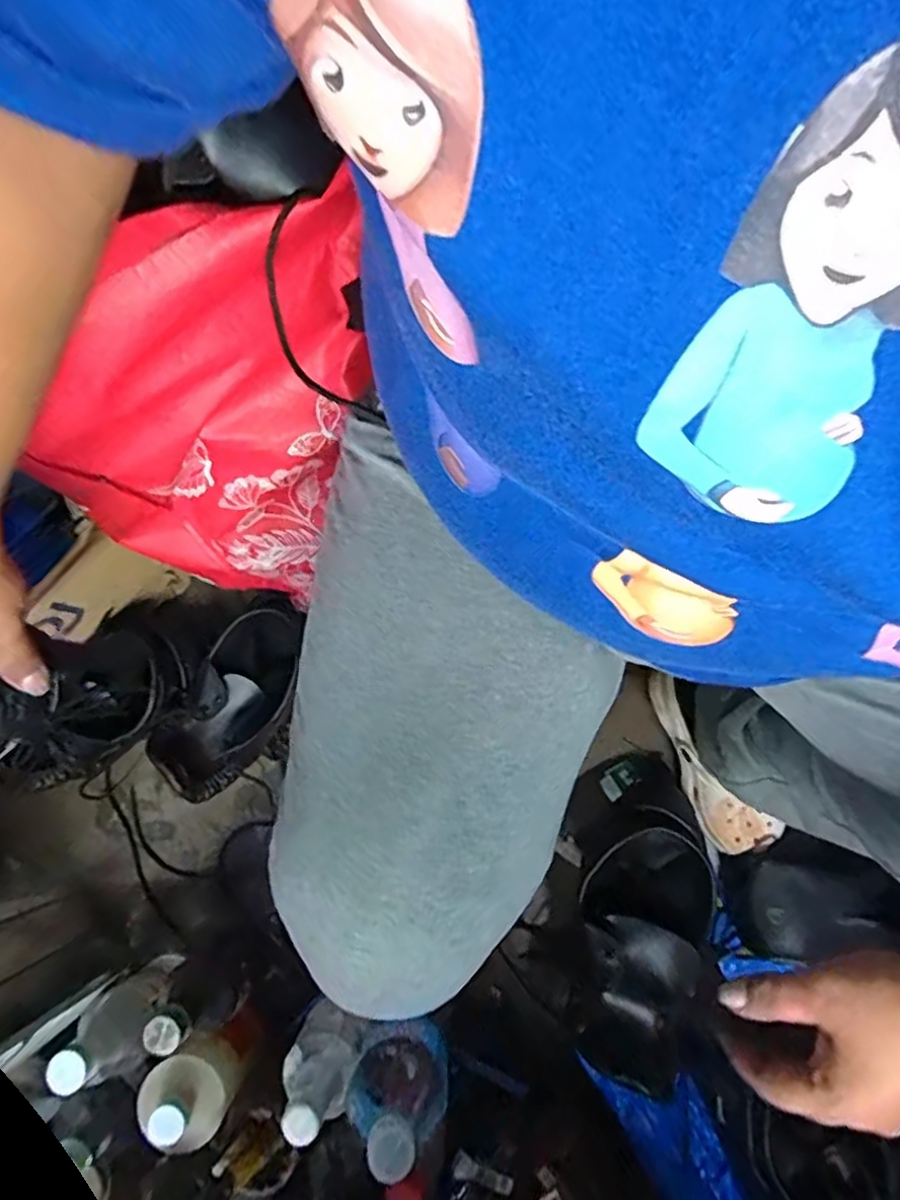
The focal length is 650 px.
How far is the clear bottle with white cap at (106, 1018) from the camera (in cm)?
60.0
